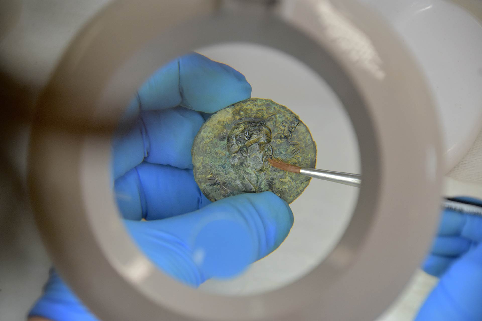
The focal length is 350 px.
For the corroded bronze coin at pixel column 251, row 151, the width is four centimetres.
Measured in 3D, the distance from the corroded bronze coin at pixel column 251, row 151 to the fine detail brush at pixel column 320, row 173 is two centimetres.
